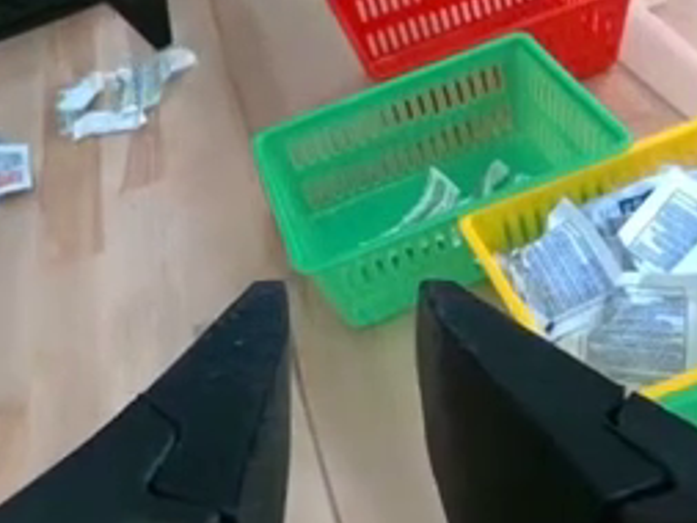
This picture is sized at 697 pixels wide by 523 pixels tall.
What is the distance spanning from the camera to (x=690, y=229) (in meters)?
0.341

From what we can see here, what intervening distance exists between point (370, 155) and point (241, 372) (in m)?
0.396

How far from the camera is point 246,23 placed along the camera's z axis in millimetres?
653

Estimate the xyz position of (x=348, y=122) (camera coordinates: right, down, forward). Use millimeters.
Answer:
(0, -72, 457)

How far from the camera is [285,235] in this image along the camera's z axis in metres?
0.390

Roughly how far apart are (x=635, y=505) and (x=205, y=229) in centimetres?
44.7

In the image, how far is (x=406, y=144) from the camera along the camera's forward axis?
47.5 cm

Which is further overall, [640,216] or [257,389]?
[640,216]

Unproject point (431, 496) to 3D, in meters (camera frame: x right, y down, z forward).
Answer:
(0.031, 0.090, 0.356)

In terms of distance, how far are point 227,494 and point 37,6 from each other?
2.510ft

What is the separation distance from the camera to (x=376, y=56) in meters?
0.562

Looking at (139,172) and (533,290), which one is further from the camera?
(139,172)

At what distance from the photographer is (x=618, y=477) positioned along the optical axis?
0.068 m

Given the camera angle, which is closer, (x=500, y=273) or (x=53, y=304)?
(x=500, y=273)

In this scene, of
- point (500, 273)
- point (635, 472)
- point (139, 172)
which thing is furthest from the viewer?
point (139, 172)

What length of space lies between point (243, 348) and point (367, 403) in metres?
0.310

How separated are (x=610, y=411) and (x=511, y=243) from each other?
30.6 centimetres

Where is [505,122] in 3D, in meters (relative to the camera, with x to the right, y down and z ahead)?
(0.084, -0.075, 0.482)

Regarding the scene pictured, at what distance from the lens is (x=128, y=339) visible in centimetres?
45.5

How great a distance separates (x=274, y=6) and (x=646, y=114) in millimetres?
304

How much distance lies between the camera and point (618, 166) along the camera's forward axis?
375mm

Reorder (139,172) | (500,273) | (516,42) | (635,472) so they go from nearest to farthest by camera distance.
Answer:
(635,472) < (500,273) < (516,42) < (139,172)

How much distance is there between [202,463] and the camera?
0.065 m
